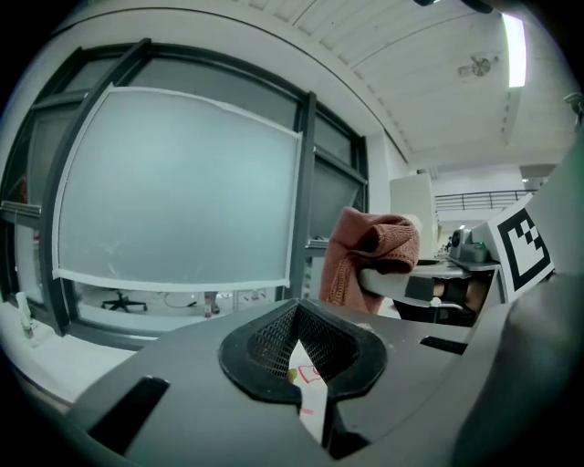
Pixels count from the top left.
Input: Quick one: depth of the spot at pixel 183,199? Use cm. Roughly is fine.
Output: It's 63 centimetres away.
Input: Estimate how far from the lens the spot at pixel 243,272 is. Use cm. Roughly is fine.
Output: Depth: 82 centimetres.
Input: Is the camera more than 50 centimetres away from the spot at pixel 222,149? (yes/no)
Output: Yes.
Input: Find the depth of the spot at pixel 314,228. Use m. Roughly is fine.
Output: Around 1.14 metres.
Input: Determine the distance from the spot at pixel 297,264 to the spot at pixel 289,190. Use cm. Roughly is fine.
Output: Straight line: 54 centimetres.
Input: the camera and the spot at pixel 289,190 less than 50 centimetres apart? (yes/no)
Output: No.
